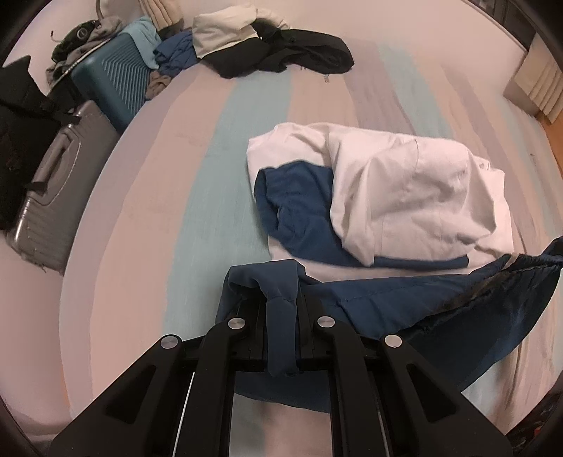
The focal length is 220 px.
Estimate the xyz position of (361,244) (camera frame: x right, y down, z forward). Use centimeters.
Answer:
(9.0, 1.3, 22.5)

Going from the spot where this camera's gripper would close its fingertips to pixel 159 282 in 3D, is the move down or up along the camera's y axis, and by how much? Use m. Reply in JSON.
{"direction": "down", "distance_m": 0.037}

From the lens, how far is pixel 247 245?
0.963 ft

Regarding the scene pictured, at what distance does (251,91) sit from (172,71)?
37.2cm

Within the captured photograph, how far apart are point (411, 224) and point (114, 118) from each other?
2.578ft

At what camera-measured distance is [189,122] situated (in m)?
0.414

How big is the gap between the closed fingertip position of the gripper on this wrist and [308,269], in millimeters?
121

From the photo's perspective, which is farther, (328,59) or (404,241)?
(328,59)

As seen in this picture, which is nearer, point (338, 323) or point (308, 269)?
point (338, 323)

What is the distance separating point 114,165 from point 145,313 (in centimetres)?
37.4

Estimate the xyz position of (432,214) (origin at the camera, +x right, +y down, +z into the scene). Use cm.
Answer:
(21.7, -2.6, 25.2)

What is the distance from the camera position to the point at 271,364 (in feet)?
0.220

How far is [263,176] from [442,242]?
264 mm

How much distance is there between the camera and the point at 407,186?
227mm

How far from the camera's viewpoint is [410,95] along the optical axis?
438 millimetres

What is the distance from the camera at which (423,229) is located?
25.8cm

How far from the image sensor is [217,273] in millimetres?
279

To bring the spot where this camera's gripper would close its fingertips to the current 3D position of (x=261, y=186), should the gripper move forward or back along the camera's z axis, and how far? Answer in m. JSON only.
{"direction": "forward", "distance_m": 0.130}

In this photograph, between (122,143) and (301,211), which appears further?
(122,143)

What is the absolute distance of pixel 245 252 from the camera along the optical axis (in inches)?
11.41

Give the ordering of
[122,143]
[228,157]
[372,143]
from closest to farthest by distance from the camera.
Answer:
[372,143] → [228,157] → [122,143]

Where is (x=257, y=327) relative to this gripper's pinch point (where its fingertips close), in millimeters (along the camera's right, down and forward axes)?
(-8, 2, -51)

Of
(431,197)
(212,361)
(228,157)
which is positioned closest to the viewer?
(212,361)

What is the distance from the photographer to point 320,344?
0.228 ft

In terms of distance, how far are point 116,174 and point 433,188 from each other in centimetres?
58.8

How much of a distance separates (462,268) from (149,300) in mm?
476

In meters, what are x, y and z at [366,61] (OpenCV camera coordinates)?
(0.279, -0.543, 0.490)
